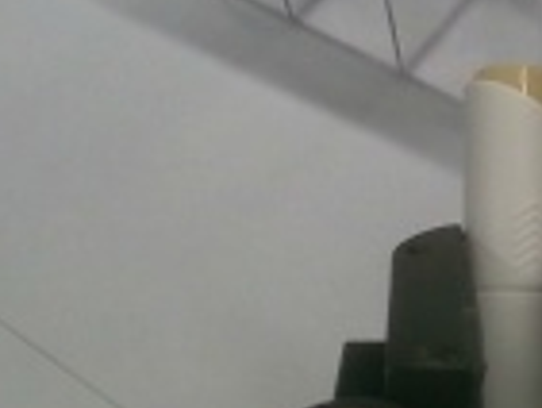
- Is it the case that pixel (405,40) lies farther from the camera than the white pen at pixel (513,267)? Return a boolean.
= true
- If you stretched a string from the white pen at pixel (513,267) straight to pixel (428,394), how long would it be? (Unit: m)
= 0.026
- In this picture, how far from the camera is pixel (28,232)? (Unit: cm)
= 24.7
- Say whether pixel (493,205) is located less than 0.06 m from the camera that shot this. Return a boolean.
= false
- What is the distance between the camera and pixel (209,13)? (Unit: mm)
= 276
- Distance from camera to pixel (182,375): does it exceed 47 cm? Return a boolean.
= false
